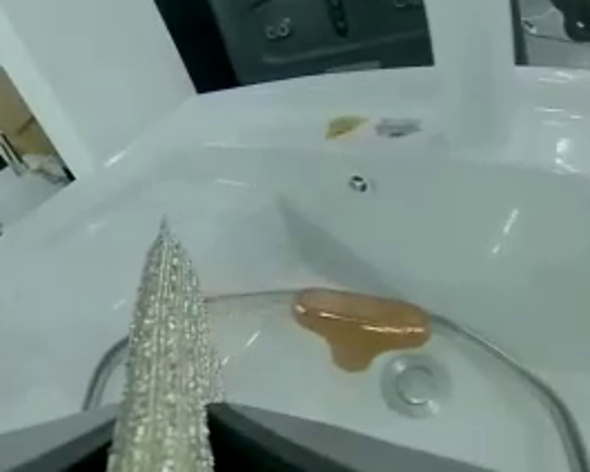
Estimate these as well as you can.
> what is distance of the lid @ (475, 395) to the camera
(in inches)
approx. 10.9 inches
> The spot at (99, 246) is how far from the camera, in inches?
approx. 13.8 inches
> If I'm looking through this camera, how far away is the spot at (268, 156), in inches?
approx. 14.6 inches
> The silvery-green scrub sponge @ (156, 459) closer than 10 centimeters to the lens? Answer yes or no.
yes
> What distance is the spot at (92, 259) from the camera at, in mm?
approx. 327 millimeters
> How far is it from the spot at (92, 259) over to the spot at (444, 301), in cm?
approx. 36.8 centimeters
